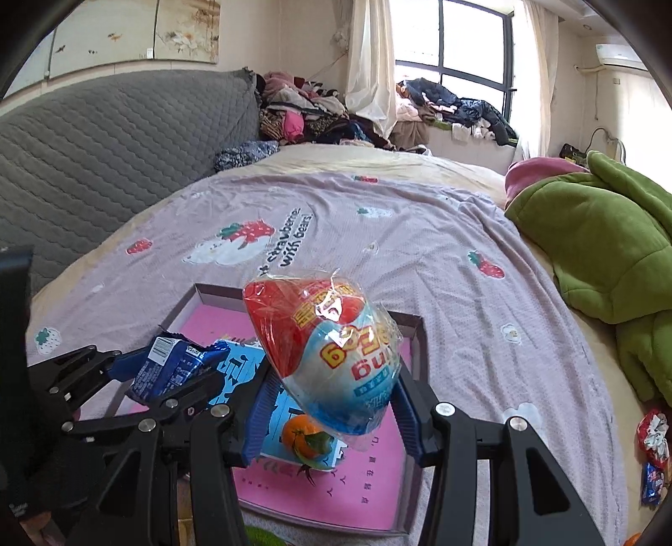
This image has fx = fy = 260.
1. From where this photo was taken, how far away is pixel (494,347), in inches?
10.6 inches
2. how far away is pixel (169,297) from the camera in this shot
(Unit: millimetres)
335 millimetres
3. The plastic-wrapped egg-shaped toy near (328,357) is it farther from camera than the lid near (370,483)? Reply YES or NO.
NO
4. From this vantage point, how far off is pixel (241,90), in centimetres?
109.5 centimetres
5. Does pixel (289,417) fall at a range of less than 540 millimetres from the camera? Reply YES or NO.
YES
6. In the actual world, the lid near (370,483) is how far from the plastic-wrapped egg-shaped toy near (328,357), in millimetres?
163 millimetres
